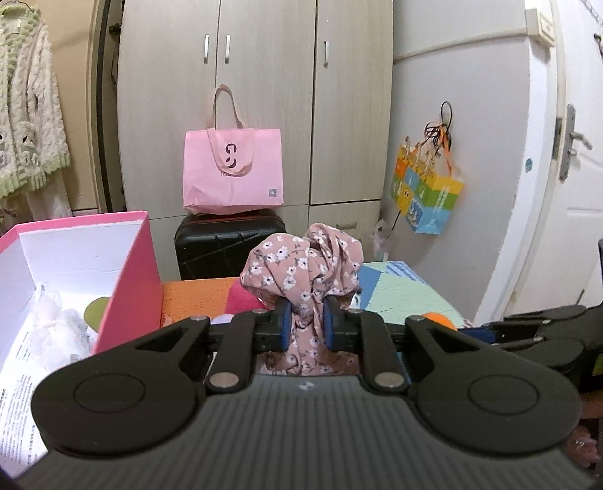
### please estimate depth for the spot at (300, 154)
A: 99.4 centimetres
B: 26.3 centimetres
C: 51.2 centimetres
A

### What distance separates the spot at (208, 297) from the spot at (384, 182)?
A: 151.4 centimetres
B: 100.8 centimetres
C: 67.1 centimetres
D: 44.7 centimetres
B

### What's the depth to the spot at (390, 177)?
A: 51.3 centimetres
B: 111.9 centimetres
B

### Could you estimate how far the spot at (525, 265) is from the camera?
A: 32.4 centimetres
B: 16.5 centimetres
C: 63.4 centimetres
C

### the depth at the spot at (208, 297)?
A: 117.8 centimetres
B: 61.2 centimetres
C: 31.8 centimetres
C

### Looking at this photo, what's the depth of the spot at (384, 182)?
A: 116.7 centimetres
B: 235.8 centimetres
A

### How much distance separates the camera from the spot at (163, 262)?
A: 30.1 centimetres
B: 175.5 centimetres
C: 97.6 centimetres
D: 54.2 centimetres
C

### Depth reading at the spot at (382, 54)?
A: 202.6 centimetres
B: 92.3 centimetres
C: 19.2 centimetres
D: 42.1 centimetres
B

